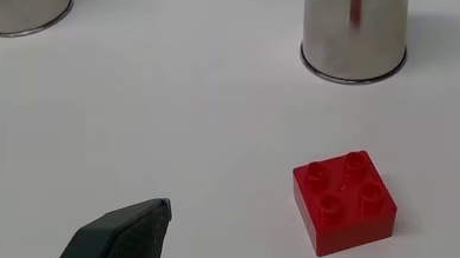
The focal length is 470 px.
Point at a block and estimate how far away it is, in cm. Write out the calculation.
Location: (346, 200)
Edges: (333, 158), (358, 245)
Span in the image = sqrt((358 - 333)**2 + (245 - 158)**2) = 91 px
True span ~ 3.6 cm
Depth = focal length * true span / span in the image = 470 * 3.6 / 91 = 18.6 cm
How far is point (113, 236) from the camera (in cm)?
7.5
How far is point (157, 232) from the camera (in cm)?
9.6
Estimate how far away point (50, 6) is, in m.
0.304
